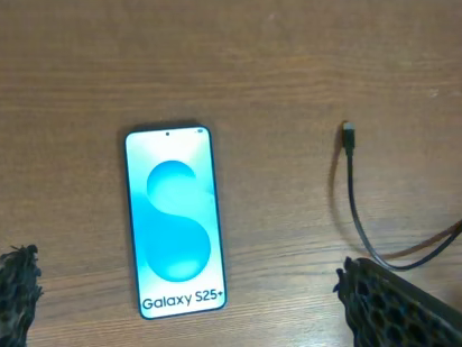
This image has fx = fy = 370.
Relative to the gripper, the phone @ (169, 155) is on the left.
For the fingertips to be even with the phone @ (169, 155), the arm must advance 20.6 centimeters.
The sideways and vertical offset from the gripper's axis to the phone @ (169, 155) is 2.3 centimeters left and 7.3 centimeters down.
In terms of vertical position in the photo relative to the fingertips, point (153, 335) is further down.
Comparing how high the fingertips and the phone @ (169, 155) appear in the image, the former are lower.
